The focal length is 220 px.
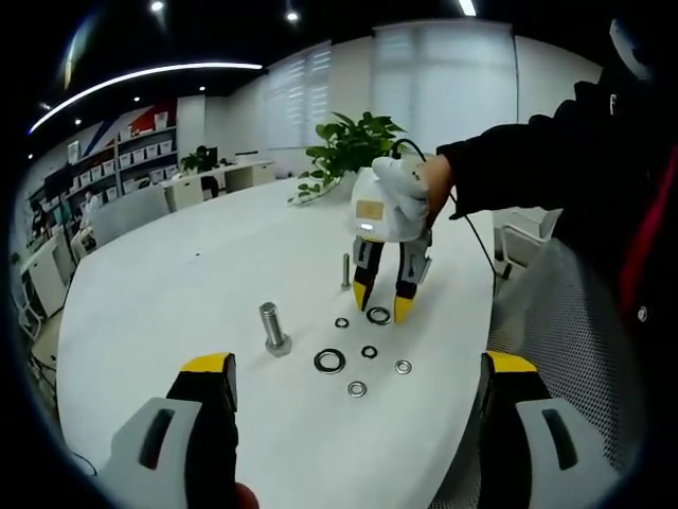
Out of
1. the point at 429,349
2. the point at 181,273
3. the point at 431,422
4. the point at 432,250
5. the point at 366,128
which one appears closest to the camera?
the point at 431,422

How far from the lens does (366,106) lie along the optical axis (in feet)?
8.08

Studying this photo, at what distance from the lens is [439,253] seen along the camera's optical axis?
1.597ft

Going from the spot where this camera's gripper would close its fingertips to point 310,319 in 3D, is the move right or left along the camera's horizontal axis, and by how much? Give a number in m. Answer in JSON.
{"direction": "left", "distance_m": 0.061}

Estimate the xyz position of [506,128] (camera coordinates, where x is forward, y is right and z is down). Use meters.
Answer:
(0.205, 0.201, -0.170)

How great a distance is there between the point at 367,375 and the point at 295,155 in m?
3.86

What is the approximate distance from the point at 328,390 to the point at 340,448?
0.07 meters

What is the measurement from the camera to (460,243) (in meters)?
0.55

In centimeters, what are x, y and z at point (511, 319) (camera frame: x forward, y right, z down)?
(27.5, 24.4, 9.3)

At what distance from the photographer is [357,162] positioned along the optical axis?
79.0 cm

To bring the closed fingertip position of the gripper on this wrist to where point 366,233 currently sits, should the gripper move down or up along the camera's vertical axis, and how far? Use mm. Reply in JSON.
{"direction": "up", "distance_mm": 80}

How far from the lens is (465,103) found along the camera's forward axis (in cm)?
179.8

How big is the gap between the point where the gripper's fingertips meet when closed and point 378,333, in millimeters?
173

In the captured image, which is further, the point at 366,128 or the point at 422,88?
the point at 422,88

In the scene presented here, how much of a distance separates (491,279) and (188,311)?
565 mm

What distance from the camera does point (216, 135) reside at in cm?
402.3

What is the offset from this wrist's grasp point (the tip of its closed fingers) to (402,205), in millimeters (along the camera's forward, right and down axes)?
(55, 35, -101)

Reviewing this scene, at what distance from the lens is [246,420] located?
162 mm

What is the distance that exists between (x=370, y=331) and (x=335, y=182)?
75.7 cm

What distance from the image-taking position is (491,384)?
2.71 inches

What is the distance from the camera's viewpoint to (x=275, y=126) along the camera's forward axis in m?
3.48

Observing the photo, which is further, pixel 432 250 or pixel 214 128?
pixel 214 128

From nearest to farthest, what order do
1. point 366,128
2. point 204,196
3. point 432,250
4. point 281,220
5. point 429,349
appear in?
point 429,349
point 432,250
point 281,220
point 366,128
point 204,196

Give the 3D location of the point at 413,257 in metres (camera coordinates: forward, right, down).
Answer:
(0.245, 0.068, -0.002)

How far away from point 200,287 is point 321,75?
12.045 feet

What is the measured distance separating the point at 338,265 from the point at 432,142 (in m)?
2.44

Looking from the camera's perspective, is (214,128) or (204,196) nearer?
(204,196)
